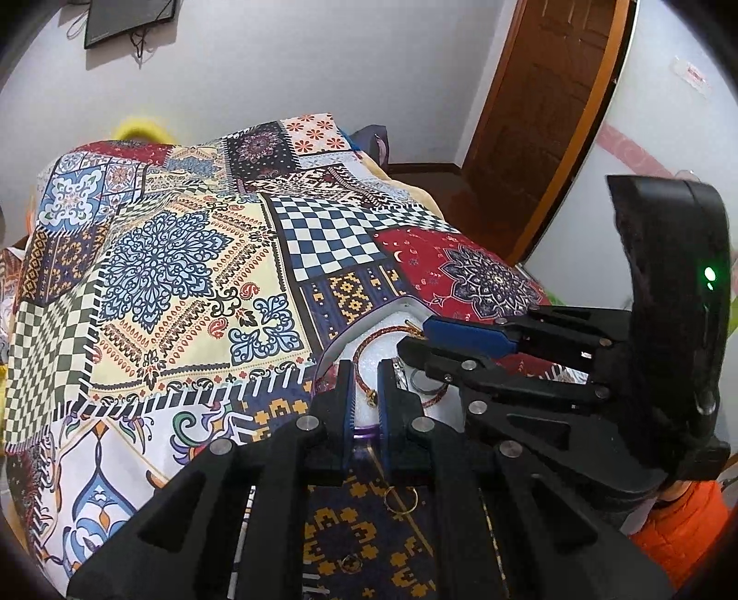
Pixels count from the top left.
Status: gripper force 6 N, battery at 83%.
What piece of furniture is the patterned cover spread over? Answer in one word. Bed
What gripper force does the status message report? The reported gripper force is 6 N.
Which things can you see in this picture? There is a bed with a patterned cover, a small container holding jewellery, loose rings, a brown door, a wall-mounted screen and black grippers.
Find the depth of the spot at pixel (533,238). 104 centimeters
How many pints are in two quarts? Four pints
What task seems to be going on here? Sorting or picking up jewellery
